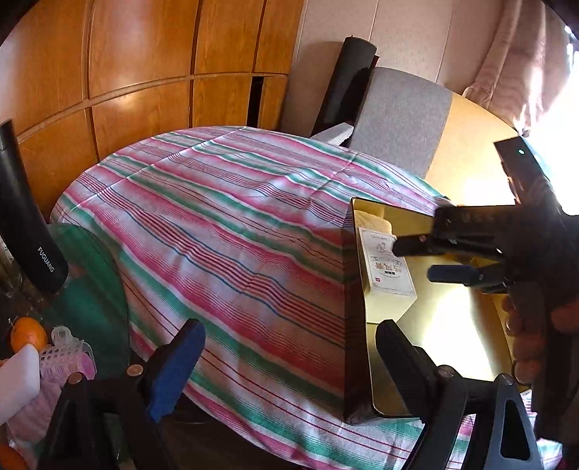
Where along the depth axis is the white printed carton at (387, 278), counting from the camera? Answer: 0.208 m
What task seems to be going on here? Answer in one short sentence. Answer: Robot grippers seem to be packing items into an open box, or taking them out of it.
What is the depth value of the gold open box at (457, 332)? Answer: 0.227 m
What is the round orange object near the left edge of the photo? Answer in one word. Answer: Orange
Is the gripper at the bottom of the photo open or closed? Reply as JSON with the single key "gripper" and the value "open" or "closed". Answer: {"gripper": "open"}
